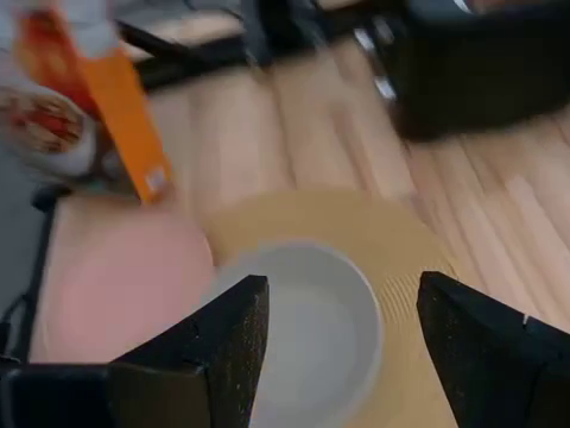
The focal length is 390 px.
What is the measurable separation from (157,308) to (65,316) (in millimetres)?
115

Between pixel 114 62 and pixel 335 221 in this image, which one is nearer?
pixel 114 62

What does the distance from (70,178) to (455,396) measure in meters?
0.550

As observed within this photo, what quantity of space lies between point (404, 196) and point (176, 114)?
14.50 inches

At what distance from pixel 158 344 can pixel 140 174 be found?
42.5cm

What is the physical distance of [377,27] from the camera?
1.531ft

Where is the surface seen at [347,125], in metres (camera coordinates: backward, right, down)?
(-0.516, 0.085, -0.119)

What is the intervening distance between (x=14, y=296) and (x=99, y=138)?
0.220 meters

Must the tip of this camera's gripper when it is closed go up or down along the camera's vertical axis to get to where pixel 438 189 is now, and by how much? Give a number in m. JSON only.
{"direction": "up", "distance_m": 0.047}

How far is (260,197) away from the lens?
0.484 metres

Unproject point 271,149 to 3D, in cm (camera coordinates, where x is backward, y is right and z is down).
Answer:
(-52.4, -1.7, -8.7)

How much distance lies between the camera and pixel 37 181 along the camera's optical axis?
58.6cm

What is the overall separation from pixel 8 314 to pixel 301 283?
35.1 cm

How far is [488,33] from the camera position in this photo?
34.5 centimetres

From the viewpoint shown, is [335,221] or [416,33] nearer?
[416,33]

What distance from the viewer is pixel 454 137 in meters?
0.467

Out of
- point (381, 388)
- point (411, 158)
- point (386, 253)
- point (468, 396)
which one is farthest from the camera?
point (411, 158)

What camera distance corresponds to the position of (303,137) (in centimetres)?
52.2

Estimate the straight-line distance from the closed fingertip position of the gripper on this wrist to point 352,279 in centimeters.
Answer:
24.6

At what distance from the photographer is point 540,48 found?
36.3cm

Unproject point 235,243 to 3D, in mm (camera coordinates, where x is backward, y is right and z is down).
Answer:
(-459, -57, 34)

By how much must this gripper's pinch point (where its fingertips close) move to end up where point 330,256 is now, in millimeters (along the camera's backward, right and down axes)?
(-247, 25, 20)

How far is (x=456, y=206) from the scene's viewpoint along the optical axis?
1.376 feet

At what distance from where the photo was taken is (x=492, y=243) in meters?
0.389

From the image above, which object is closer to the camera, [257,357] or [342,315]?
[257,357]

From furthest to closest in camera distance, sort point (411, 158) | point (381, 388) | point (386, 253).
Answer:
point (411, 158)
point (386, 253)
point (381, 388)

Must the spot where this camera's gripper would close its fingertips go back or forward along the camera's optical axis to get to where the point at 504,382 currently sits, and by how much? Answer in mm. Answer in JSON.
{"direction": "back", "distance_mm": 41}
